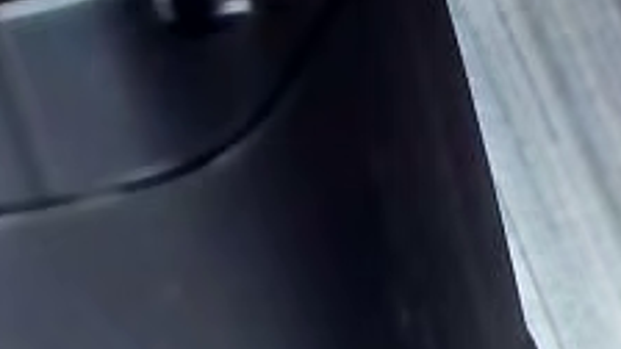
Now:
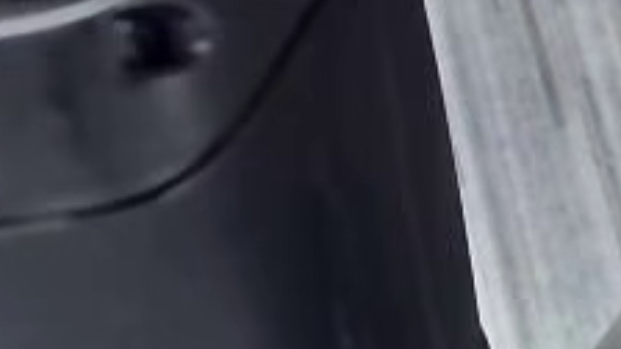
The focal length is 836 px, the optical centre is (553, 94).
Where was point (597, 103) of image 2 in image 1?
out of view
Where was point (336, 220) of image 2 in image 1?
on the gripper
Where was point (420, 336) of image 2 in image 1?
on the gripper
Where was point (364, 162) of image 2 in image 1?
on the gripper
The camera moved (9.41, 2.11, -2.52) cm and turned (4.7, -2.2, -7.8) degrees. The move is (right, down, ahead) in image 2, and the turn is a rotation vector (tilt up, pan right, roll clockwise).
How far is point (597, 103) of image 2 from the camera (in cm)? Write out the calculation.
Match in image 1: out of view, so can't triangulate
Depth by eye ≈ 66.4 cm
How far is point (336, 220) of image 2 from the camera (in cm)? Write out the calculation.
Match in image 1: it moves with the camera, so can't triangulate
Depth by eye ≈ 5.4 cm
